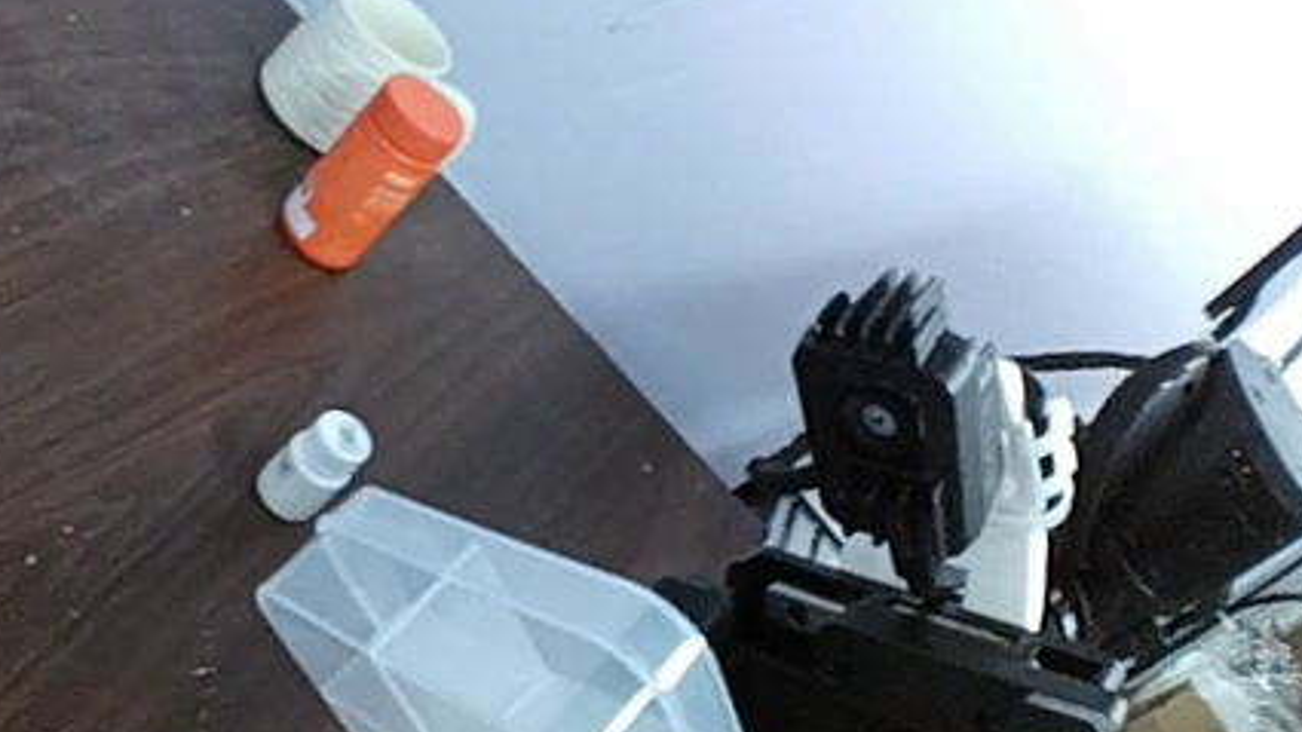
### Would you say the orange bottle is wider than 2.2 cm? True or false?
true

### which direction does the orange bottle have to move sideways to be centered in the pic?
right

